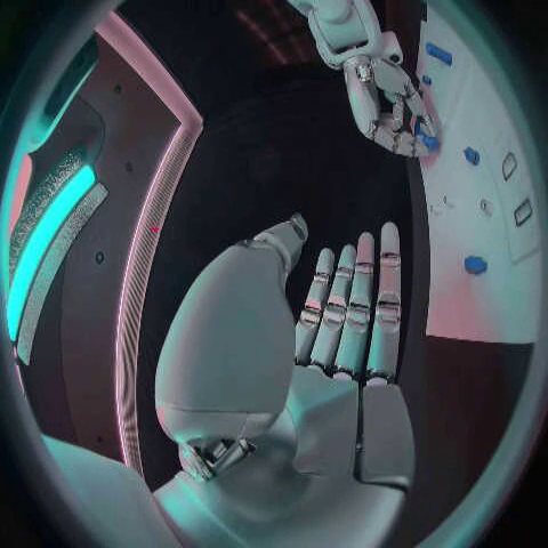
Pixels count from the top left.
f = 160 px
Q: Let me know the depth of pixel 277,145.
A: 76.3cm
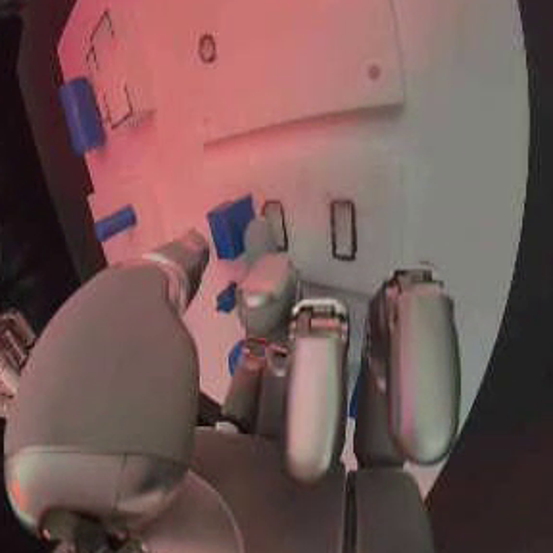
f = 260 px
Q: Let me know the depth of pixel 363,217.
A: 11.5cm
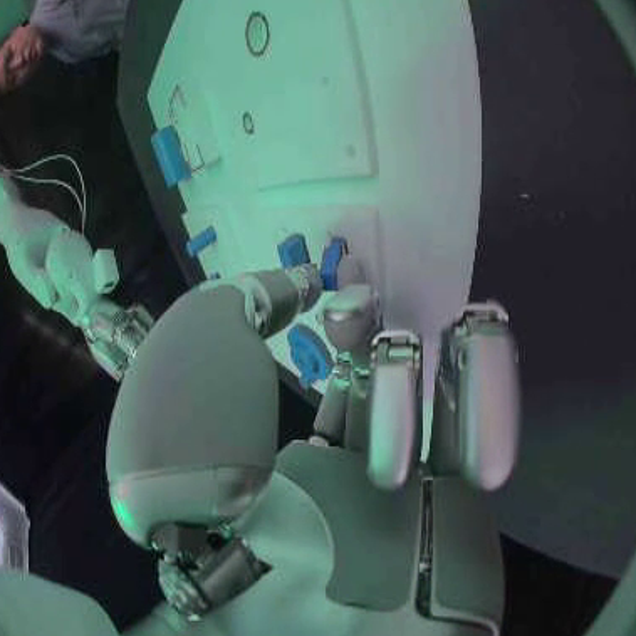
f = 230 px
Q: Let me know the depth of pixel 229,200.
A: 20.7cm
